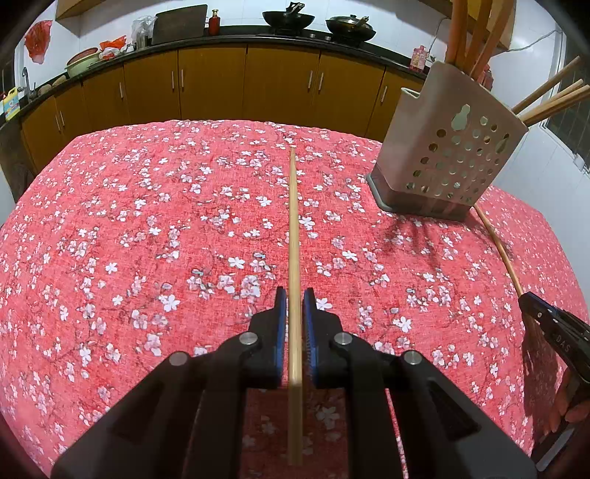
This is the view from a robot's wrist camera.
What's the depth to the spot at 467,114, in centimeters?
~11.3 cm
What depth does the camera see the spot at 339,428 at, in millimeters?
~86 mm
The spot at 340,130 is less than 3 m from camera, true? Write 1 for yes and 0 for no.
1
